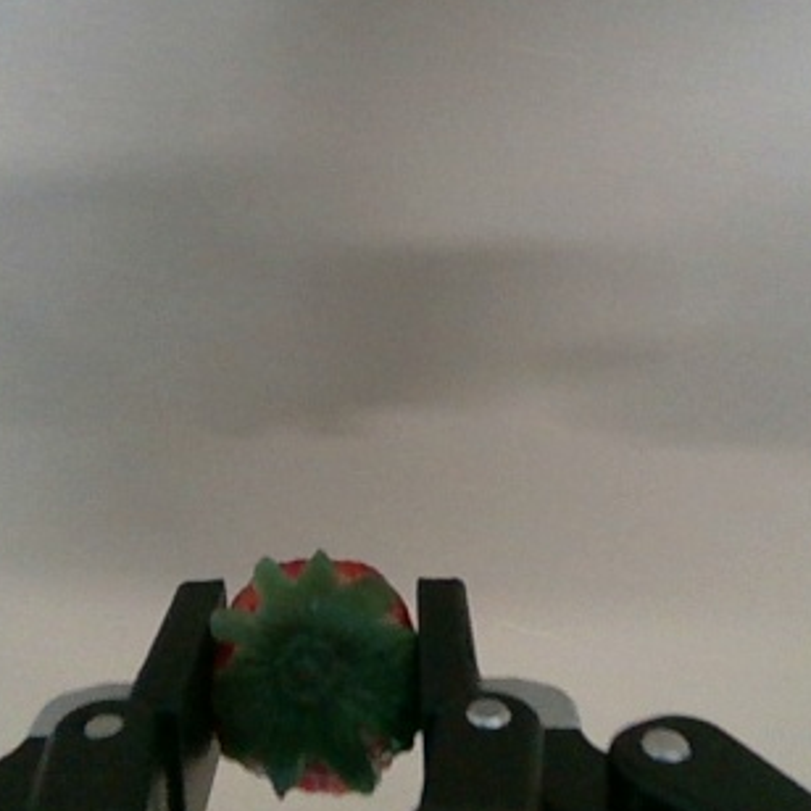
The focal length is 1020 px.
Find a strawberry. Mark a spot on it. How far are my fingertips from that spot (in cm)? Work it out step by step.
Where the fingertips would meet: pixel (321, 633), depth ≈ 16.4 cm
Strawberry: pixel (314, 672), depth ≈ 13.7 cm
Forward = object depth - fingertip depth = 13.7 - 16.4 = -2.7 cm
Right of the fingertips ≈ 0.1 cm
Down from the fingertips ≈ -0.4 cm
Total distance = sqrt(forward^2 + right^2 + down^2) = sqrt((-2.7)^2 + 0.1^2 + (-0.4)^2) = 2.7 cm
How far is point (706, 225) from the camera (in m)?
0.188
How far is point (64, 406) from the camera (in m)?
0.245
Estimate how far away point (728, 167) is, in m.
0.182
